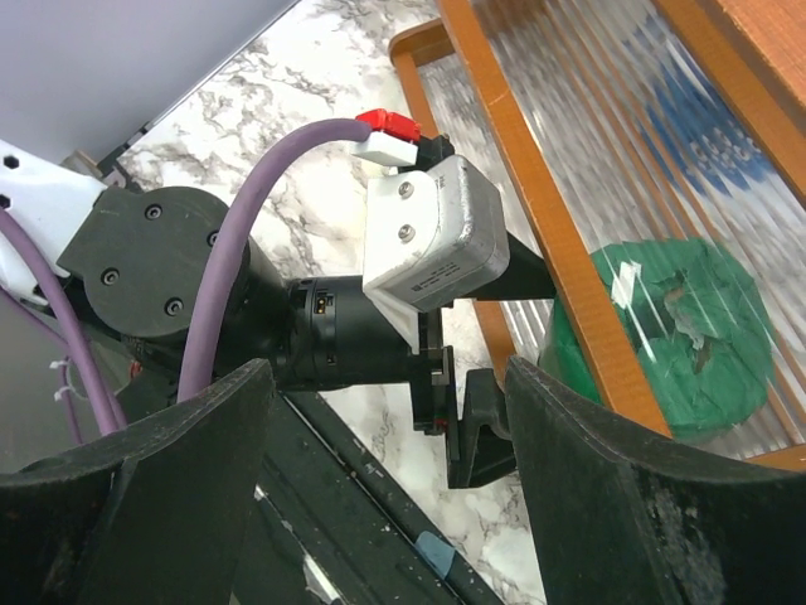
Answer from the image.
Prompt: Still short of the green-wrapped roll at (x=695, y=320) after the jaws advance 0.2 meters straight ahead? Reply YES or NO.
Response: NO

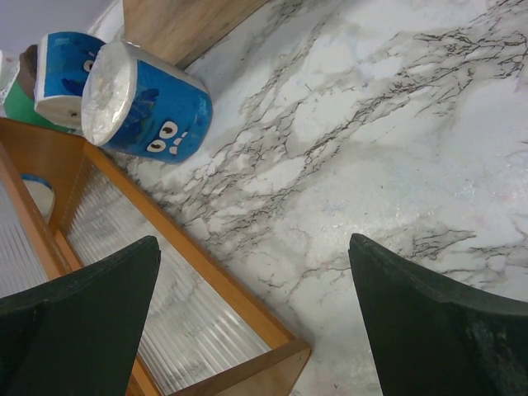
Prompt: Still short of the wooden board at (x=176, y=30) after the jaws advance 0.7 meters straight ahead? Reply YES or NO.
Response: NO

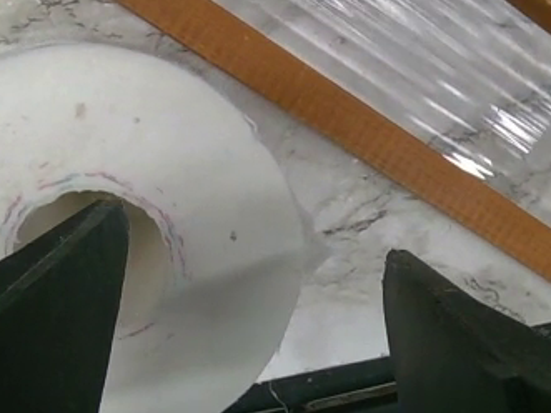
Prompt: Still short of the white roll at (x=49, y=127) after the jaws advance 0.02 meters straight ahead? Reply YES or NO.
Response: YES

